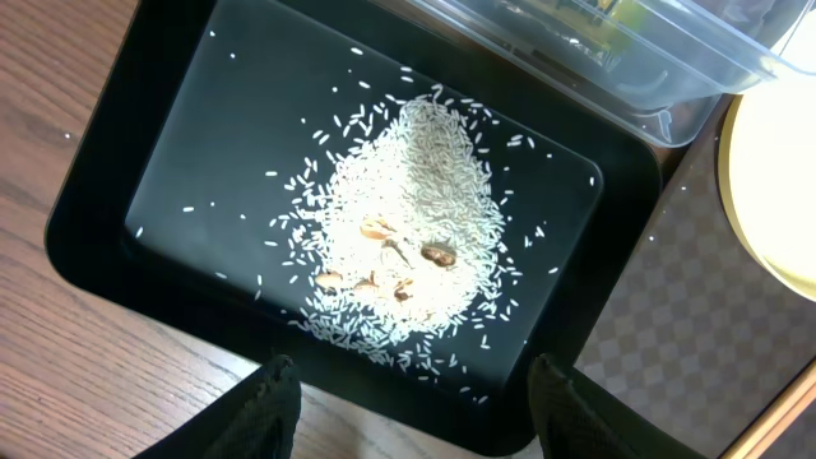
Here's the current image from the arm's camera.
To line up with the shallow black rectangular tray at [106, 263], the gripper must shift left.
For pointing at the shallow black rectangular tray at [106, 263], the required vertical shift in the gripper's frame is down.
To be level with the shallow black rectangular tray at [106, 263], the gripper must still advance 122 mm.
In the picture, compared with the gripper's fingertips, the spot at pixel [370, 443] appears lower.
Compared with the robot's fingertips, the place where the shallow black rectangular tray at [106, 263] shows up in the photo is higher.
